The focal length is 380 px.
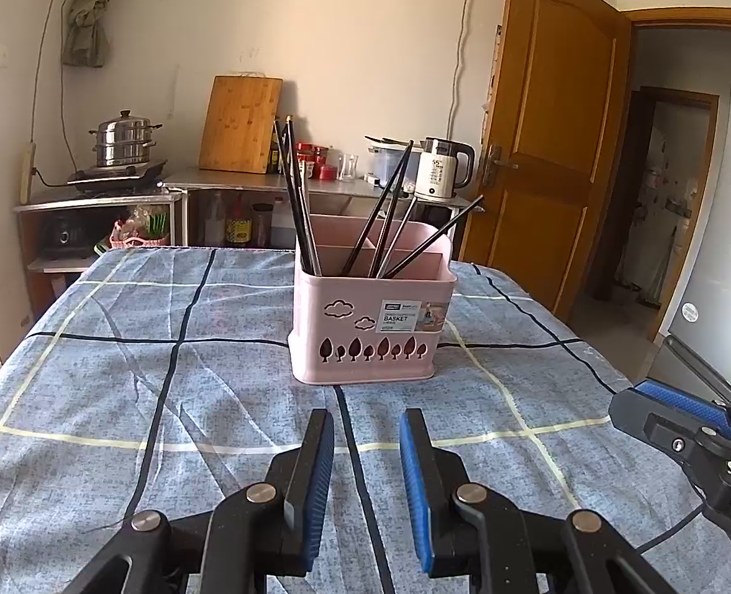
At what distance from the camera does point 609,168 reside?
1.59 m

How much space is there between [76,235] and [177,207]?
0.51 m

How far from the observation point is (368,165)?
1715 millimetres

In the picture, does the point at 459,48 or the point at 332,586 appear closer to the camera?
the point at 332,586

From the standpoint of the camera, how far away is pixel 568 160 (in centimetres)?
152.7

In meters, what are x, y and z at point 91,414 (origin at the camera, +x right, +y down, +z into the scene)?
(-0.236, 0.096, 0.254)

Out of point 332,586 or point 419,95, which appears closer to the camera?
point 332,586

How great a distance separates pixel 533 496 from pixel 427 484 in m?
0.24

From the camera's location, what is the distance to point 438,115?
1682 millimetres

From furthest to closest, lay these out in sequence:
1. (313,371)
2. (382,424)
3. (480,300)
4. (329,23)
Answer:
(329,23) → (480,300) → (313,371) → (382,424)

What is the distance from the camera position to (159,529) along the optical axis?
6.0 centimetres

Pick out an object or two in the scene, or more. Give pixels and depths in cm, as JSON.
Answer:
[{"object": "desk", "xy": [83, 402], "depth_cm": 26.3}, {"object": "pink basket", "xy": [371, 321], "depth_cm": 34.7}, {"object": "dark chopsticks", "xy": [297, 197], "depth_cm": 31.7}]

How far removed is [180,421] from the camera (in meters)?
0.28

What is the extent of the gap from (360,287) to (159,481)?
224mm

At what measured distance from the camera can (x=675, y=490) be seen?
242 millimetres

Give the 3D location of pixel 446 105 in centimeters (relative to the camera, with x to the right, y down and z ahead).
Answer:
(38.7, -93.6, 167.0)

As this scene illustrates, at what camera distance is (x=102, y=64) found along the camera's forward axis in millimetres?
1192

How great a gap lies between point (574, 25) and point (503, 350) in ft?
5.65
